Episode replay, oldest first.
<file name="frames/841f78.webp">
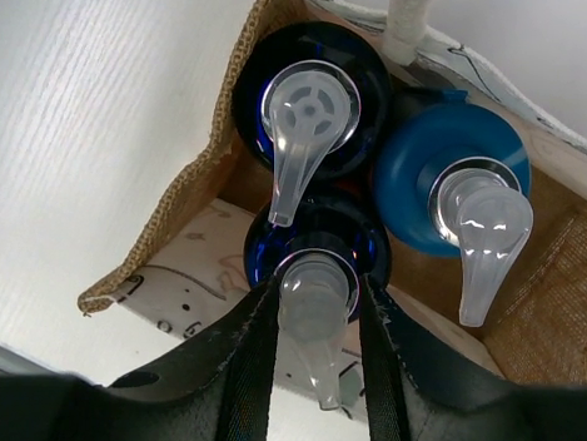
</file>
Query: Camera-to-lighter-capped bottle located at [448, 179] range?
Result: 13.3 centimetres.
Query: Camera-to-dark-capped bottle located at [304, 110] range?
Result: 12.2 centimetres.
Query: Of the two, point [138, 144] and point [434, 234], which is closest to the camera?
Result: Point [434, 234].
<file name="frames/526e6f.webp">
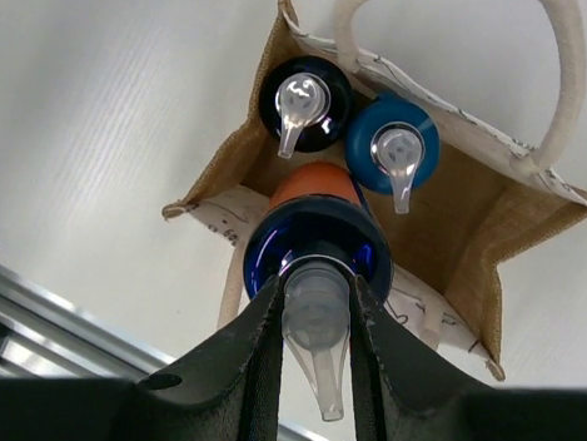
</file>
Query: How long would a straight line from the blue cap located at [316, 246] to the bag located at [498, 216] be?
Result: 23.1 centimetres.
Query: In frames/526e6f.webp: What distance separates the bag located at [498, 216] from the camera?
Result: 34.9 centimetres.
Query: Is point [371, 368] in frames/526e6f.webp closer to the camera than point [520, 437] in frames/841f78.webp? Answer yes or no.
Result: No.
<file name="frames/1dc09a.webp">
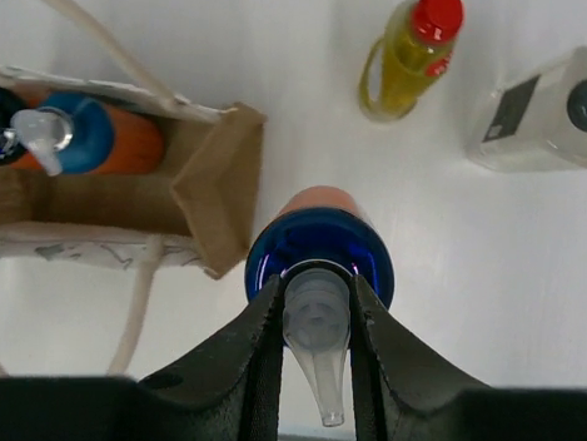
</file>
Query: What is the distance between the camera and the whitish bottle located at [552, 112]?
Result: 30.9 centimetres.
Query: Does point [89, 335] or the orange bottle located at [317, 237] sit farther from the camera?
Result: Point [89, 335].
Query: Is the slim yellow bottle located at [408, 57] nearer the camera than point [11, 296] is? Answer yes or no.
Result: Yes.
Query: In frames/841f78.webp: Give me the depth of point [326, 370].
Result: 14.0 centimetres.
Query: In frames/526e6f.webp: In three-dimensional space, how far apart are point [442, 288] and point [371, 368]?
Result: 35.4 centimetres.
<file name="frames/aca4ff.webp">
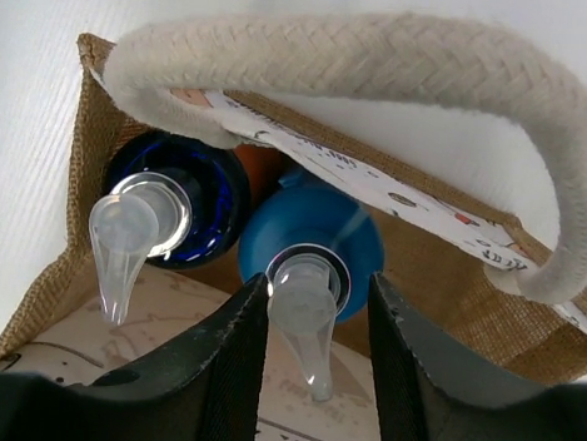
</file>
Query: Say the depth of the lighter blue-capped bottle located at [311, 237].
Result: 16.4 centimetres.
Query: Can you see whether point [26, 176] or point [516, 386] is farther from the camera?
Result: Point [26, 176].
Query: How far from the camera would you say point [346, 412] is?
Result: 23.1 centimetres.
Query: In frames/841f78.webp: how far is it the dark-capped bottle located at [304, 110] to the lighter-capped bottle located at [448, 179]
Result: 4.5 centimetres.
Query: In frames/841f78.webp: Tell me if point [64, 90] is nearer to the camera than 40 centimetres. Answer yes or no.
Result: Yes.
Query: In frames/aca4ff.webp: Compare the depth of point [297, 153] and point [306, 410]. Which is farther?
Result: Point [306, 410].
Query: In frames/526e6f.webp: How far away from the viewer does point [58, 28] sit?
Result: 42.5 centimetres.
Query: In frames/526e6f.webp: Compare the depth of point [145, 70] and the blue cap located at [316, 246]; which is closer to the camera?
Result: The blue cap located at [316, 246].
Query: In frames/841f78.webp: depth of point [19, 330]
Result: 35.2 centimetres.
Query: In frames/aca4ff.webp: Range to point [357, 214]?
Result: 17.2 centimetres.
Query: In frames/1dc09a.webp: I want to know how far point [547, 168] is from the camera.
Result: 35.9 centimetres.
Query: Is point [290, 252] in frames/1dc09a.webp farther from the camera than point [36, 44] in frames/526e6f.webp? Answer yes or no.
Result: No.
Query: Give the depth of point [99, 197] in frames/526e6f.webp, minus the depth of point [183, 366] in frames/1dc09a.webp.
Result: 36.7 centimetres.
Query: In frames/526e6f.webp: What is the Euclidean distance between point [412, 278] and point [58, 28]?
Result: 36.0 centimetres.
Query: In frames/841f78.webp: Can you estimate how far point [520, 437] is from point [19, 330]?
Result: 38.3 centimetres.
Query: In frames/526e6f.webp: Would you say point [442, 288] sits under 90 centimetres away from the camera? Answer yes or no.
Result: Yes.
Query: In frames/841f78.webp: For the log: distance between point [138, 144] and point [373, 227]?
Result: 19.2 centimetres.
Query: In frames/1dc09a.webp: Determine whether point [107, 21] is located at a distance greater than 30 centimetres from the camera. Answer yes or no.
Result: Yes.
